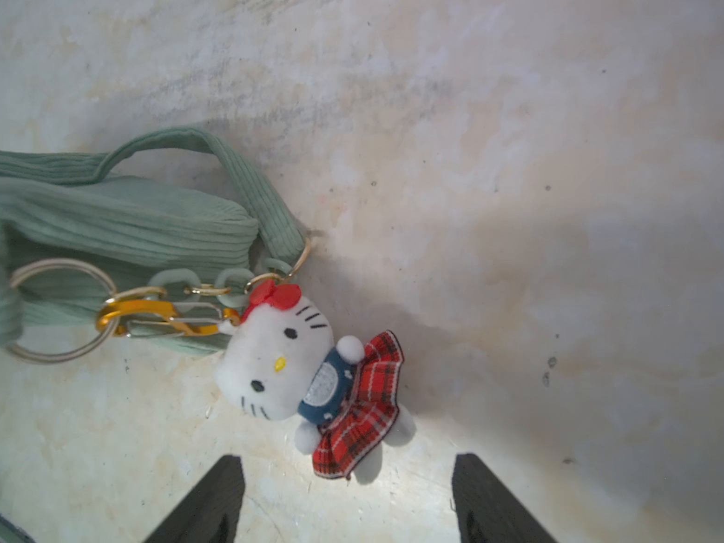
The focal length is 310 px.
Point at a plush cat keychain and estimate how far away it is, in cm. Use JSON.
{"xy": [285, 373], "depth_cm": 12.5}
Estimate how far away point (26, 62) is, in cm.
34.7
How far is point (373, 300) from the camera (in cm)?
16.1
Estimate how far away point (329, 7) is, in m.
0.19
